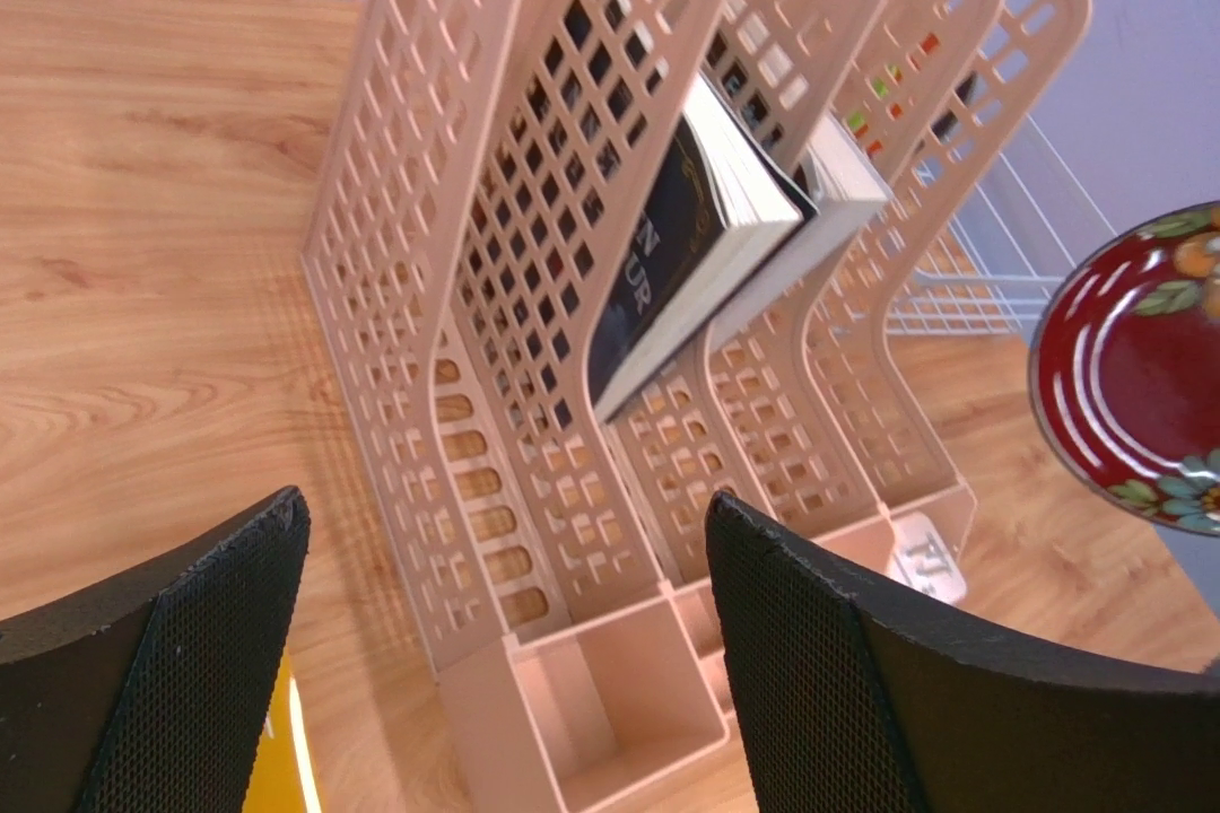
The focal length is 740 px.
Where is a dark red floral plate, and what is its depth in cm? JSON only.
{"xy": [1126, 340], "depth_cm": 36.5}
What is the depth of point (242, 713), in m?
0.11
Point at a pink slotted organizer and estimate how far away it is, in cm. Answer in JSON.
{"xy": [760, 399], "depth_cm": 46.5}
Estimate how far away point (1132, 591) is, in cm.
60.7
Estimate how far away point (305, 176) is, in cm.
46.3
